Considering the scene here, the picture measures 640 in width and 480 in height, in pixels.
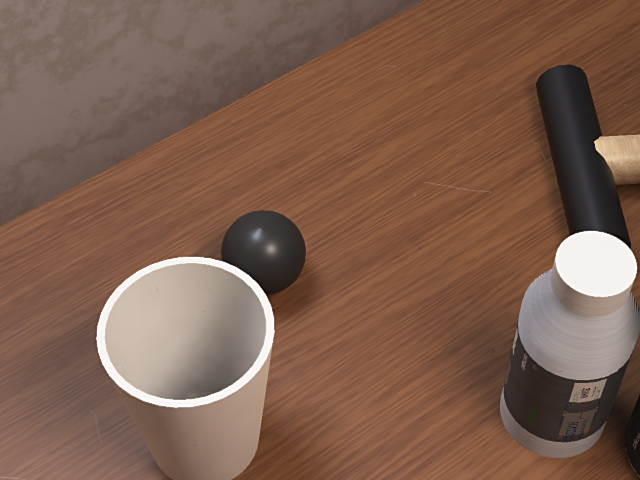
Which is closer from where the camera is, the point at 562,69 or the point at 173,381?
the point at 173,381

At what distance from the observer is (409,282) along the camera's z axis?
23.42 inches

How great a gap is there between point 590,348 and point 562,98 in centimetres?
19.5

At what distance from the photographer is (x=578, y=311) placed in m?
0.464

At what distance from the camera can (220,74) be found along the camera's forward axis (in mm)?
1082

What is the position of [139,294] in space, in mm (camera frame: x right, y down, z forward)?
(-72, 22, 494)

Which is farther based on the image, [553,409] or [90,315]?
[90,315]

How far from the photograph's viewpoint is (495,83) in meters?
0.672

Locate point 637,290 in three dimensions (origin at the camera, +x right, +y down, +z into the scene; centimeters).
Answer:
(15.1, 2.4, 59.1)

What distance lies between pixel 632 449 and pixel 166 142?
28.2 centimetres

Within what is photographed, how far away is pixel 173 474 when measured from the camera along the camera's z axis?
1.728ft

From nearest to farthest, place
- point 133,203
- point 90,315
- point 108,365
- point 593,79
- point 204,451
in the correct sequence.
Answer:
point 108,365 → point 204,451 → point 90,315 → point 133,203 → point 593,79

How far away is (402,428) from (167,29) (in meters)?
0.544

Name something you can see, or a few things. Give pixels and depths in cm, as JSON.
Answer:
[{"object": "ball", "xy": [265, 249], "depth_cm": 56.2}, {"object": "hammer", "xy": [586, 154], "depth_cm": 60.7}]

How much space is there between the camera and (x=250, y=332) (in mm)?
506

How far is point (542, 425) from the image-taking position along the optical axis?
520 millimetres

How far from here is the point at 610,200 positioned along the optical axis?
0.592 m

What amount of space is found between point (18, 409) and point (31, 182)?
49.7cm
